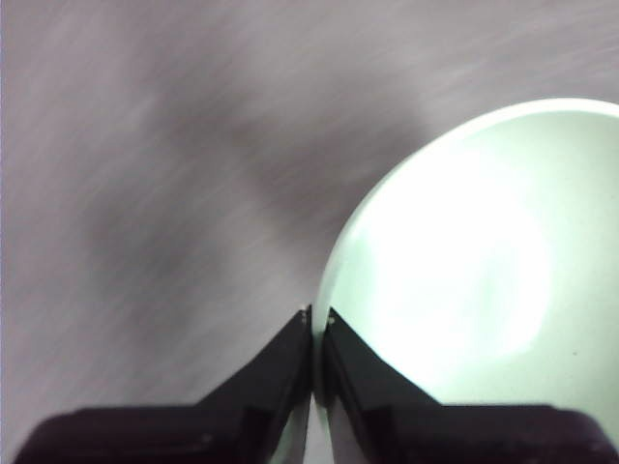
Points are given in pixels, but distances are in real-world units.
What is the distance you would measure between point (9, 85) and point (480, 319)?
33.9 cm

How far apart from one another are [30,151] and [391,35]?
286 millimetres

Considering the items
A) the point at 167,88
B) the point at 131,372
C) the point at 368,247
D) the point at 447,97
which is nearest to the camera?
the point at 368,247

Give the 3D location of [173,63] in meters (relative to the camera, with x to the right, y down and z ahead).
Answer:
(-0.107, -0.127, 0.330)

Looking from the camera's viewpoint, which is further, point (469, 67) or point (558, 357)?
point (469, 67)

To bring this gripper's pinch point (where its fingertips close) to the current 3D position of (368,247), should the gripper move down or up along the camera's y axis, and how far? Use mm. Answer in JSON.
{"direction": "up", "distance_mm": 22}

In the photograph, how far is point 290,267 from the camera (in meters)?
0.31

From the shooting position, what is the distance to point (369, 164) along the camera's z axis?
339 millimetres

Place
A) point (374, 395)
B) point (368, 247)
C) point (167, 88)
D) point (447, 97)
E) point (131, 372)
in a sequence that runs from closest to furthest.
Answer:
1. point (374, 395)
2. point (368, 247)
3. point (131, 372)
4. point (167, 88)
5. point (447, 97)

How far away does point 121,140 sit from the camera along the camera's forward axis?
0.31 meters

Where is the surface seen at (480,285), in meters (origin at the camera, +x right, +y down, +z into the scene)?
(0.062, 0.020, 0.166)

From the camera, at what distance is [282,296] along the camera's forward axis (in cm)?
30.6

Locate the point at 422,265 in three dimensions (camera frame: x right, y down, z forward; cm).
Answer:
(3.8, 1.2, 16.0)

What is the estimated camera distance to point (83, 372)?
10.89 inches

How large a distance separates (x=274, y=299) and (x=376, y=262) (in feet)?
0.54

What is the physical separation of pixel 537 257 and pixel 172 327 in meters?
0.22

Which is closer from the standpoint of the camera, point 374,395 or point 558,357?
point 374,395

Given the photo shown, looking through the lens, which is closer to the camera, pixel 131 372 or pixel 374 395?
pixel 374 395

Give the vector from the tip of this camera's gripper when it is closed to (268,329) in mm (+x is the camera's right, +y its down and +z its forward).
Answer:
(-33, 39, 167)

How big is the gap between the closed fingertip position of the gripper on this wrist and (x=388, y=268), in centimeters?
3.6

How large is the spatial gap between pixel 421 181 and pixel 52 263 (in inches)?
9.96

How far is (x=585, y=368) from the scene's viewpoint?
164mm

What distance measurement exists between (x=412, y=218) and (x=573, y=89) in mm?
324

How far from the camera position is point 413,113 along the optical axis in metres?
0.35

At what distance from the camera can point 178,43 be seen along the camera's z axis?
1.095 ft

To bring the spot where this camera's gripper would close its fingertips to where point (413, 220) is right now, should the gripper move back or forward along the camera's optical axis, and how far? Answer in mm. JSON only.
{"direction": "forward", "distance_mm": 20}

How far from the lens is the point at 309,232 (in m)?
0.32
